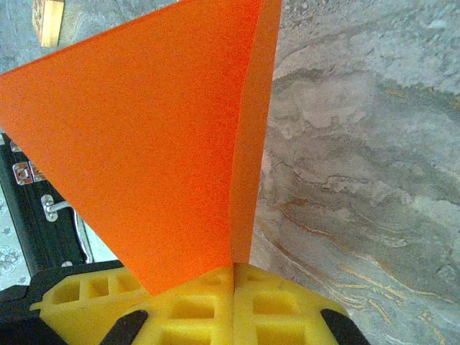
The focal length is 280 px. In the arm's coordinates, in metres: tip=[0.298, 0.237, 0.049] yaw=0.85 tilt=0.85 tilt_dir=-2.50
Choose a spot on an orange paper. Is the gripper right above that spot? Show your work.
Orange paper: at (141, 118)
Spot straight below the gripper: (294, 242)
Gap right in the image: about -0.010 m
Gap up in the image: about 0.054 m
Image right, in the arm's axes = (cos(yaw), sin(yaw)) = (cos(0.85), sin(0.85)) = (0.660, 0.751)
Image up, in the arm's axes = (-sin(yaw), cos(yaw)) = (-0.751, 0.660)
Move = gap right * image right + gap up * image up = -0.010 * (0.660, 0.751) + 0.054 * (-0.751, 0.660) = (-0.047, 0.028) m
Target = tip + move = (0.298, 0.237) + (-0.047, 0.028) = (0.251, 0.265) m
Distance to move = sqrt((-0.047)^2 + 0.028^2) = 0.055 m
Lined up (within 0.02 m)? 0.055 >= 0.02, so no
